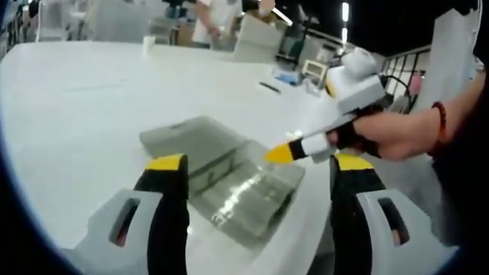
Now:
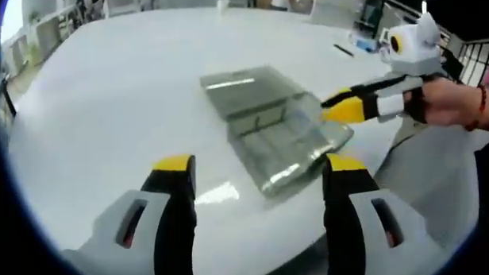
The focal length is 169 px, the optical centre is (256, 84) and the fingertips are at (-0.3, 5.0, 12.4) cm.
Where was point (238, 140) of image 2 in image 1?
[196, 198]
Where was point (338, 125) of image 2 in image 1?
[288, 167]
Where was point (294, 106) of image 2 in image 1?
[241, 155]
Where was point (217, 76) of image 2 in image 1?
[156, 131]
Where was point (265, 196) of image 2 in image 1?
[245, 247]
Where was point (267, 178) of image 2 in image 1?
[240, 229]
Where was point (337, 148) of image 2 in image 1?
[296, 187]
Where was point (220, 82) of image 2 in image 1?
[161, 138]
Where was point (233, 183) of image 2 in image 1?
[207, 240]
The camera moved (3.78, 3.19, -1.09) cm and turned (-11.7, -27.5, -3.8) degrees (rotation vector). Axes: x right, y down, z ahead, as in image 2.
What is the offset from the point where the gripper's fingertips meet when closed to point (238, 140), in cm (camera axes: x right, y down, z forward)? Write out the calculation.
Same point in image 1: (196, 198)
Lens distortion: too large to triangulate
Depth ≈ 19.6 cm
Right of the camera ≈ -2.2 cm
Down from the camera ≈ 6.7 cm
From the fingertips = (right, down, depth) - fingertips = (-2.2, 6.7, 19.6) - (-0.3, 5.0, 12.4) = (-1.9, 1.7, 7.2) cm
Between the fingers? no
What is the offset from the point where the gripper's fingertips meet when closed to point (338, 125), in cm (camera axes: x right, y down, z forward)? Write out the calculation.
Same point in image 1: (288, 167)
Lens distortion: too large to triangulate
Depth ≈ 25.0 cm
Right of the camera ≈ 13.5 cm
Down from the camera ≈ 6.8 cm
From the fingertips = (right, down, depth) - fingertips = (13.5, 6.8, 25.0) - (-0.3, 5.0, 12.4) = (13.8, 1.8, 12.6) cm
Between the fingers? no
